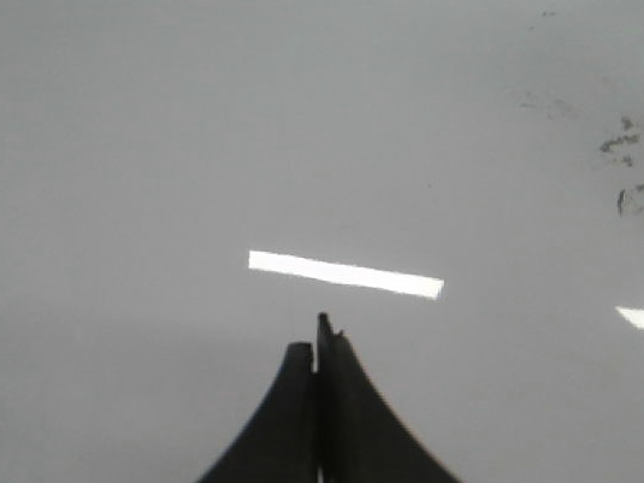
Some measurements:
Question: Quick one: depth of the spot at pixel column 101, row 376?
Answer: From where the picture was taken, the spot at pixel column 101, row 376 is about 12.7 inches away.

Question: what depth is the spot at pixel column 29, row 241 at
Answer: The camera is separated from the spot at pixel column 29, row 241 by 13.0 inches.

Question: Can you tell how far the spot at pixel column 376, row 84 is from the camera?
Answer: The z-distance from the camera to the spot at pixel column 376, row 84 is 13.4 inches.

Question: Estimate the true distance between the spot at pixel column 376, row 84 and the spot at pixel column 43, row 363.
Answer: The distance separating the spot at pixel column 376, row 84 and the spot at pixel column 43, row 363 is roughly 9.5 inches.

